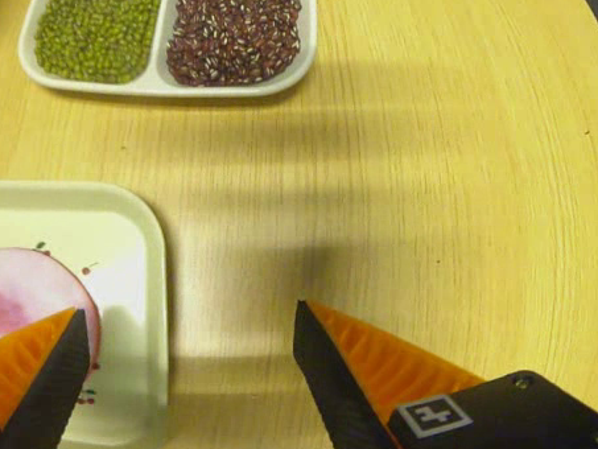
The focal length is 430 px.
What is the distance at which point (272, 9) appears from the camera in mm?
189

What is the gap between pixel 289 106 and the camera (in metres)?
0.195

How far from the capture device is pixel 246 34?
18.5 centimetres

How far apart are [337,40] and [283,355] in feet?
0.585

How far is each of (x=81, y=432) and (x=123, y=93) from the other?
0.607ft

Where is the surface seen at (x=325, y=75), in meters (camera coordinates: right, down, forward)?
(0.016, -0.083, 0.202)

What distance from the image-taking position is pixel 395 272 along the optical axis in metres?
0.191

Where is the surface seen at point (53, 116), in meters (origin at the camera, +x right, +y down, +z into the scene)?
(-0.121, -0.058, 0.178)

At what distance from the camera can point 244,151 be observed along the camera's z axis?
18.9cm

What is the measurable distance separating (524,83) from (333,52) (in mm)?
124

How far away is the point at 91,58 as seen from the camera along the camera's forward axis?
172 mm

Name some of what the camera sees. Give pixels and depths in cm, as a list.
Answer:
- plate (126, 250): 17.4 cm
- pink food (0, 296): 15.0 cm

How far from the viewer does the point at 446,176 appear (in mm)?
202

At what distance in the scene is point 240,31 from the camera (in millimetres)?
185

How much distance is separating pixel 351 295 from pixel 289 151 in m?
0.079
